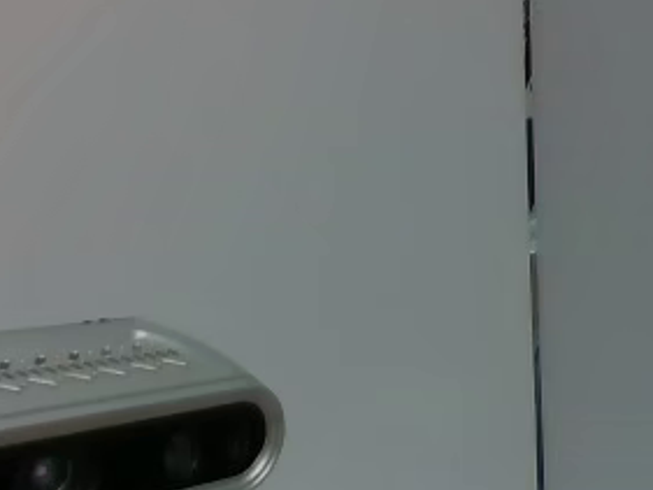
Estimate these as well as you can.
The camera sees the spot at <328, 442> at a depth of 82.6 cm.
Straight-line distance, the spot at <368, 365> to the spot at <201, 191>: 14.2 cm.
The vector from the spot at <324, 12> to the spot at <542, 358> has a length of 24.2 cm.
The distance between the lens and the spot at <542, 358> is 84.7 cm.
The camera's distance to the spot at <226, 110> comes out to 78.8 cm.
